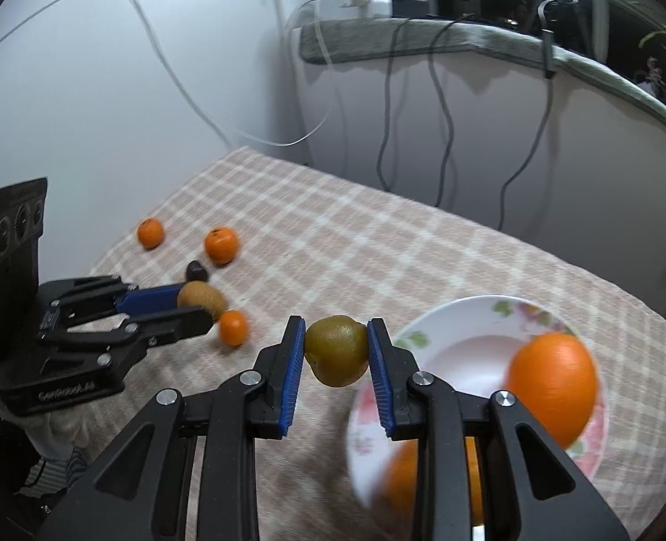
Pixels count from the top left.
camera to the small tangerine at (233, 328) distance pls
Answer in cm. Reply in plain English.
From where the picture was taken, the small tangerine at (233, 328) is about 20.1 centimetres away.
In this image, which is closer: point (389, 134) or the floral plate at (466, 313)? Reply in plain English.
From the camera's viewpoint, the closer of point (389, 134) and the floral plate at (466, 313) is the floral plate at (466, 313).
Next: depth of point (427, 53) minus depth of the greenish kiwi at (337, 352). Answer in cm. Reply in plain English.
In this image, point (427, 53) is behind the greenish kiwi at (337, 352) by roughly 17.5 centimetres.
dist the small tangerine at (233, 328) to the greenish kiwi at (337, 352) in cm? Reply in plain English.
As the crow flies, the small tangerine at (233, 328) to the greenish kiwi at (337, 352) is 11.9 centimetres.
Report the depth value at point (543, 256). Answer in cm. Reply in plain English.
Seen from the camera, point (543, 256) lies at a depth of 22.2 centimetres.
